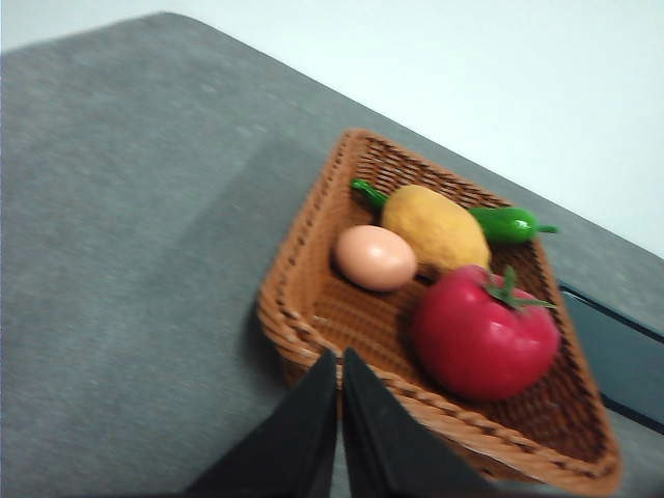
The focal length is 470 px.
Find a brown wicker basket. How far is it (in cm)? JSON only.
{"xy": [310, 301], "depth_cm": 29.0}
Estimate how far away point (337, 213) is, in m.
0.355
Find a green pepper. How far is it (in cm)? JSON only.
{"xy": [506, 223], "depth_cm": 39.7}
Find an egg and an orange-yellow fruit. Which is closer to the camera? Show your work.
Egg: at (376, 257), depth: about 31.1 cm
Orange-yellow fruit: at (436, 225), depth: about 34.4 cm
Depths: 31.1 < 34.4
Answer: egg
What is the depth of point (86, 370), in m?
0.214
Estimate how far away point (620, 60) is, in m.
0.633
